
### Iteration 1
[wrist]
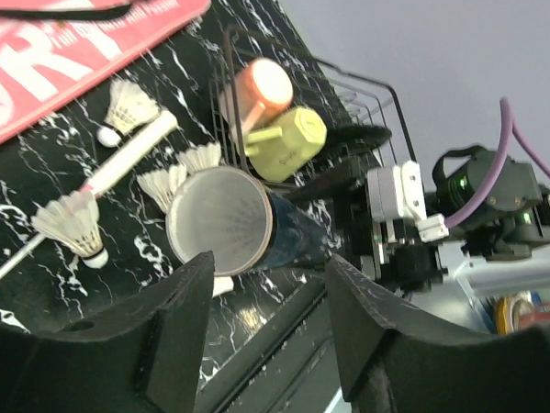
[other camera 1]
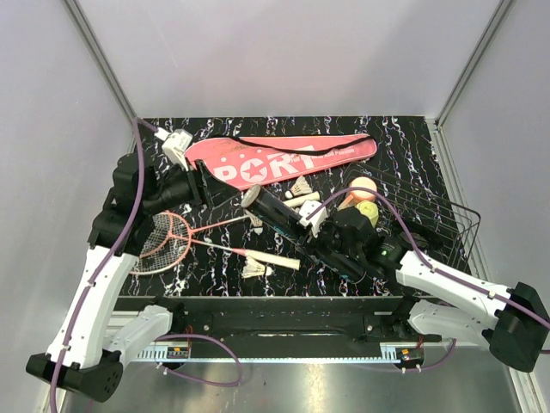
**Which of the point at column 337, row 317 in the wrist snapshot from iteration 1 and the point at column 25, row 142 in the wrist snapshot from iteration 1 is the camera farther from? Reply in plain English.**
Between the point at column 337, row 317 in the wrist snapshot from iteration 1 and the point at column 25, row 142 in the wrist snapshot from iteration 1, the object deeper in the scene is the point at column 25, row 142 in the wrist snapshot from iteration 1.


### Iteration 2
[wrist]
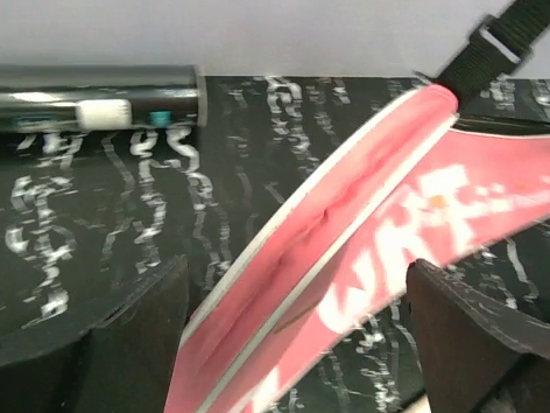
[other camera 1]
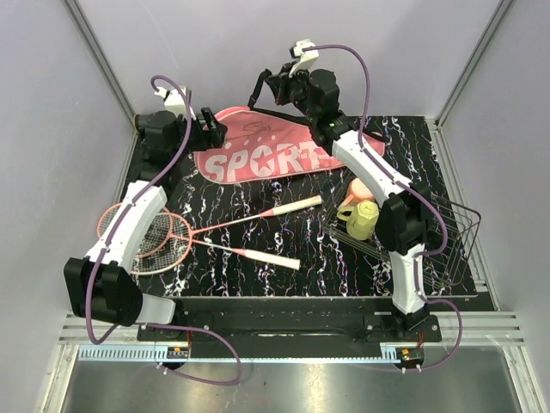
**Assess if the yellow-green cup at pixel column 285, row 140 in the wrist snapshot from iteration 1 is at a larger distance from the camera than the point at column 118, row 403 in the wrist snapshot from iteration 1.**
yep


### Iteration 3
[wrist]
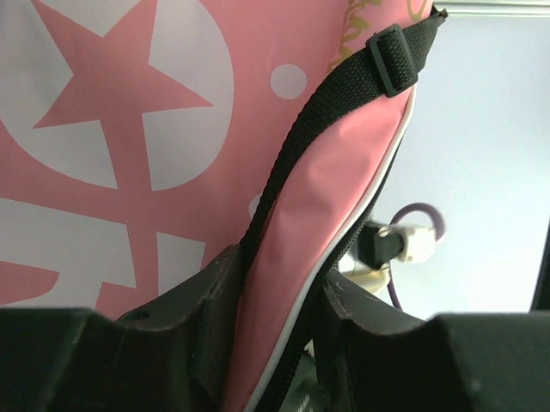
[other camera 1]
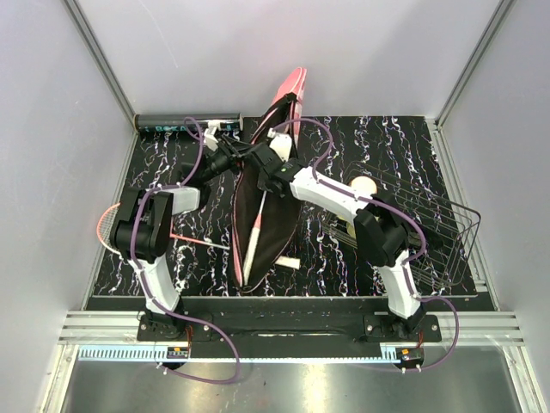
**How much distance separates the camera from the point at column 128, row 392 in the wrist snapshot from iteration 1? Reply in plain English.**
The estimated depth of the point at column 128, row 392 in the wrist snapshot from iteration 1 from the camera is 6.0 cm.

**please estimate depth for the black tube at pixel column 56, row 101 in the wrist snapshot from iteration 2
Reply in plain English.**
Measured from the camera, the black tube at pixel column 56, row 101 in the wrist snapshot from iteration 2 is 43.7 cm away.

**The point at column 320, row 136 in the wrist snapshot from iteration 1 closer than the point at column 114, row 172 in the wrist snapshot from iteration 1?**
nope

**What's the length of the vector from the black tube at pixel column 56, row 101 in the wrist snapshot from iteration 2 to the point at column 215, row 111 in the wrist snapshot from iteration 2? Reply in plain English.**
From the black tube at pixel column 56, row 101 in the wrist snapshot from iteration 2 to the point at column 215, row 111 in the wrist snapshot from iteration 2 it is 17.2 cm.

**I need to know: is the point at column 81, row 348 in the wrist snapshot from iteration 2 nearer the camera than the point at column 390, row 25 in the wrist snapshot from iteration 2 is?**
yep

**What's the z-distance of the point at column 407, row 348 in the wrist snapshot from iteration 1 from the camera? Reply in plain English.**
The range from the camera to the point at column 407, row 348 in the wrist snapshot from iteration 1 is 6.1 cm.

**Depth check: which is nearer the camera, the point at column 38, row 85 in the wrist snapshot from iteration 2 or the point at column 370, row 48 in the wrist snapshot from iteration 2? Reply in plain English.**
Comparing the point at column 38, row 85 in the wrist snapshot from iteration 2 with the point at column 370, row 48 in the wrist snapshot from iteration 2, the nearer to the camera is the point at column 38, row 85 in the wrist snapshot from iteration 2.

